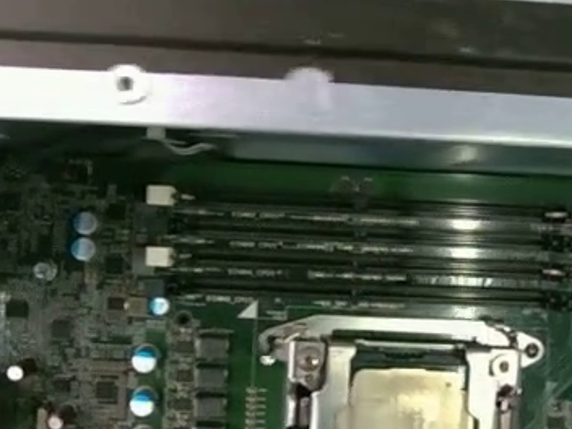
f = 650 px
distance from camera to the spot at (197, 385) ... 22.1 centimetres
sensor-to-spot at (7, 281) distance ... 22.0 centimetres
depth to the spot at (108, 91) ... 7.9 centimetres
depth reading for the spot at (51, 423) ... 21.1 centimetres
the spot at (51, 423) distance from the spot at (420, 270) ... 13.8 centimetres
